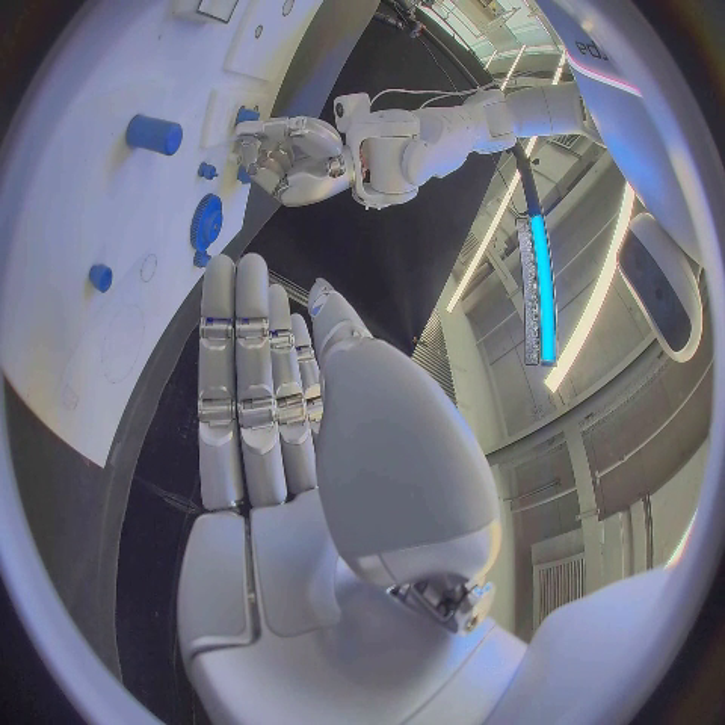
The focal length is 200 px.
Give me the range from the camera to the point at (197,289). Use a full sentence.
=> Seen from the camera, the point at (197,289) lies at a depth of 0.26 m.
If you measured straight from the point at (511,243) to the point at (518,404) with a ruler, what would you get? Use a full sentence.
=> Going straight from the point at (511,243) to the point at (518,404) covers 1.91 m.
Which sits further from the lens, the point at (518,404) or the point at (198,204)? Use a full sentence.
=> Between the point at (198,204) and the point at (518,404), the one lying at greater depth is the point at (518,404).
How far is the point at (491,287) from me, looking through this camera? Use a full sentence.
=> The estimated depth of the point at (491,287) from the camera is 2.63 m.
